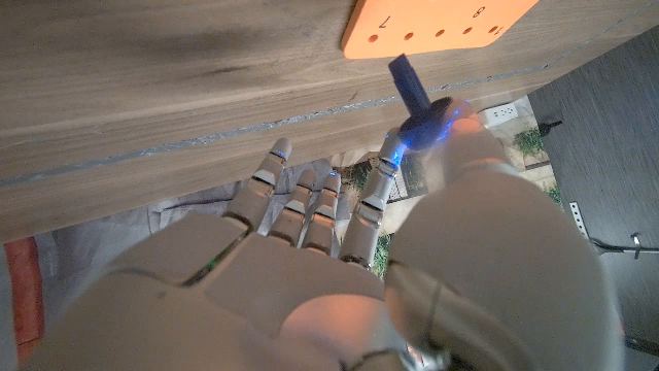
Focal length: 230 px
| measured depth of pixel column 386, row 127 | 544 millimetres. |
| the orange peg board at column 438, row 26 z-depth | 227 millimetres. |
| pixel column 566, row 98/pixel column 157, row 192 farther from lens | Pixel column 566, row 98. |
